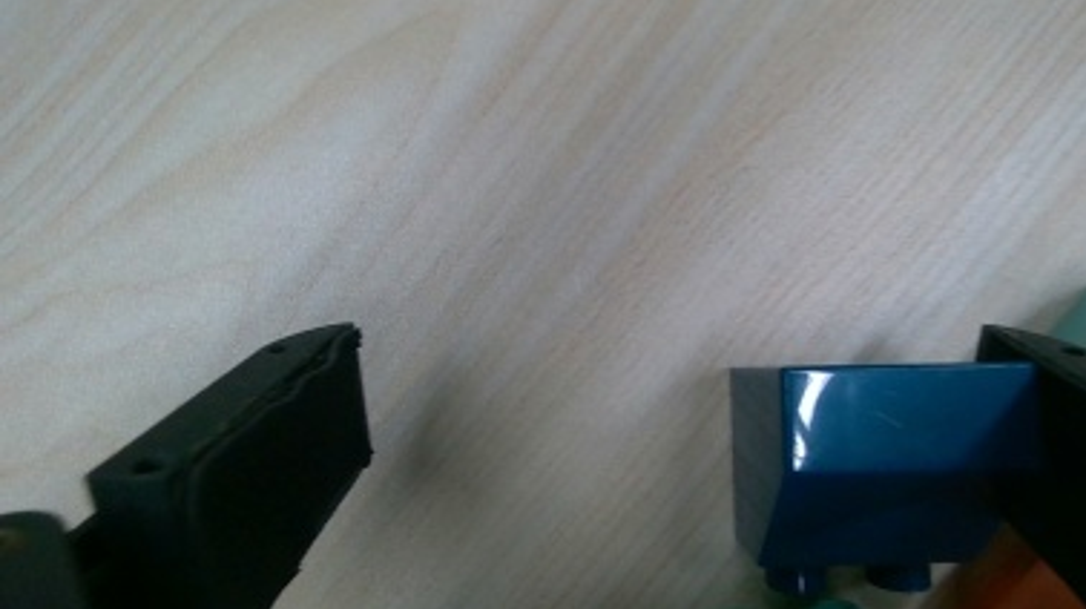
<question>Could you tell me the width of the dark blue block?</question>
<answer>~3.2 centimetres.</answer>
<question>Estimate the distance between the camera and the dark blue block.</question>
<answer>~7.8 centimetres.</answer>
